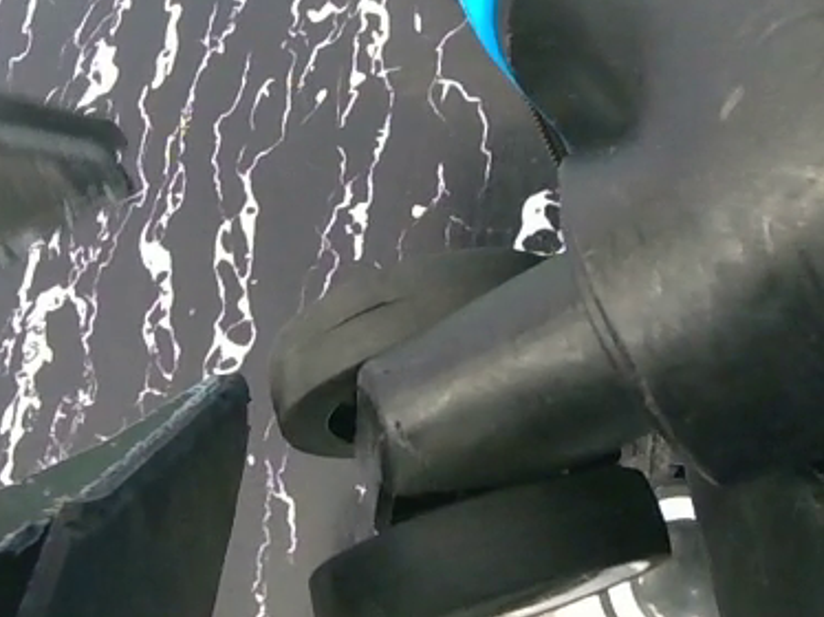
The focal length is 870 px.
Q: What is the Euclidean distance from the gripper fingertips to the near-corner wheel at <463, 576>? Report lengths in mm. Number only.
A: 45
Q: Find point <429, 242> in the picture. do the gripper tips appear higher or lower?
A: lower
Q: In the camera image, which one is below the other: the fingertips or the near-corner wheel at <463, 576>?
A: the near-corner wheel at <463, 576>
